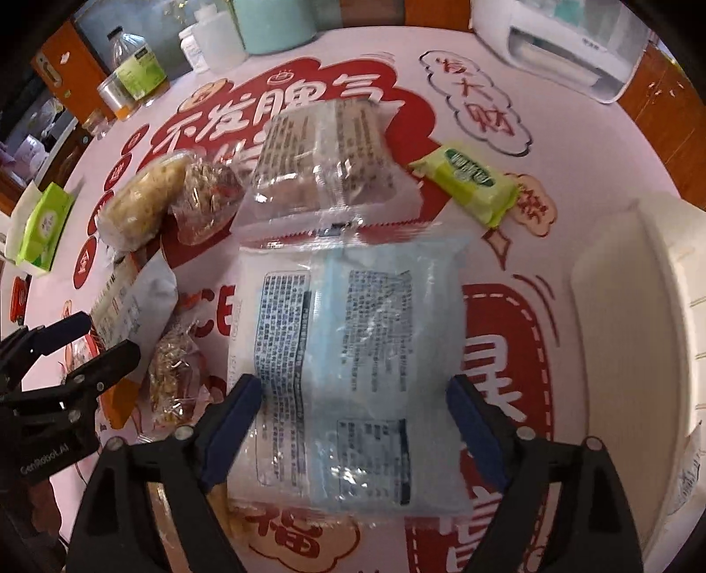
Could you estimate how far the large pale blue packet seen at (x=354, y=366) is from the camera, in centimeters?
It's 10.4 cm away.
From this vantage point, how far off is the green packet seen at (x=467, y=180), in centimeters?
Looks like 14.3 cm.
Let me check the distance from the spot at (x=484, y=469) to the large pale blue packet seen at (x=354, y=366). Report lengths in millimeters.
Looks like 62 mm.
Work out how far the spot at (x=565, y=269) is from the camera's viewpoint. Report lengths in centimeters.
Close to 13.7 cm.
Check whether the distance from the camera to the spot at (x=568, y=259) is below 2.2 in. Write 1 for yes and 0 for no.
0
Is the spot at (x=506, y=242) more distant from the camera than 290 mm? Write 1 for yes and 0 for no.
0
